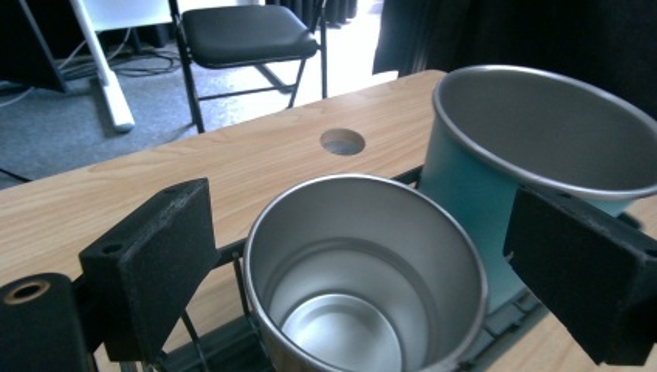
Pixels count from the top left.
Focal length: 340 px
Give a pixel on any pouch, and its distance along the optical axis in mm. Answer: I can't see the pouch here.
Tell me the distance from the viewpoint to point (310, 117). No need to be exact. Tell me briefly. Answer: Roughly 400 mm.
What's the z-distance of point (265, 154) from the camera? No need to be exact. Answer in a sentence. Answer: The depth is 345 mm.
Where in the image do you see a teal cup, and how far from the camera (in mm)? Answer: (496, 186), 112 mm
